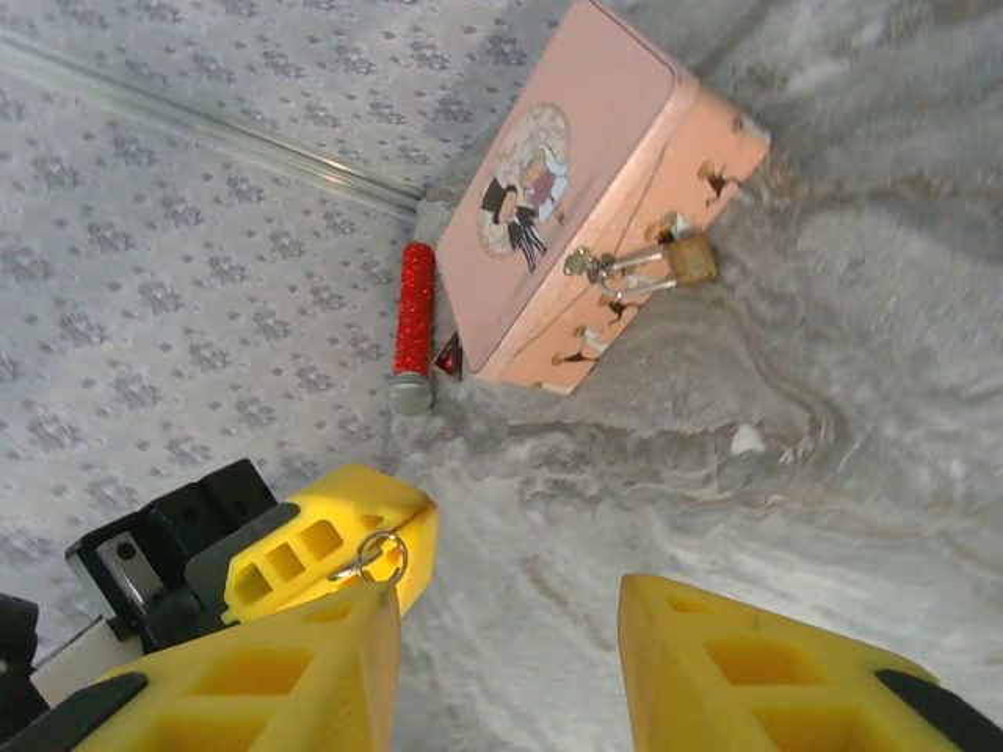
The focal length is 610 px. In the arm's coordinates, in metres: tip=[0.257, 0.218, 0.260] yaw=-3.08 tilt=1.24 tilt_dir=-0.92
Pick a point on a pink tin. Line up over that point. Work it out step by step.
Pink tin: at (615, 152)
Spot straight below the gripper: right of the picture
Error right in the picture ≈ -0.107 m
Error up in the picture ≈ 0.272 m
Picture right, in the arm's axes = (cos(yaw), sin(yaw)) = (cos(-3.08), sin(-3.08)) = (-0.998, -0.062)
Picture up, in the arm's axes = (-sin(yaw), cos(yaw)) = (0.062, -0.998)
Move = error right × picture right + error up × picture up = -0.107 × (-0.998, -0.062) + 0.272 × (0.062, -0.998) = (0.124, -0.265) m
Target = tip + move = (0.257, 0.218) + (0.124, -0.265) = (0.381, -0.047) m
Length of the move = √(0.124² + (-0.265)²) = 0.293 m
Lined up before moving (within 0.02 m)? 0.293 ≥ 0.02, so no
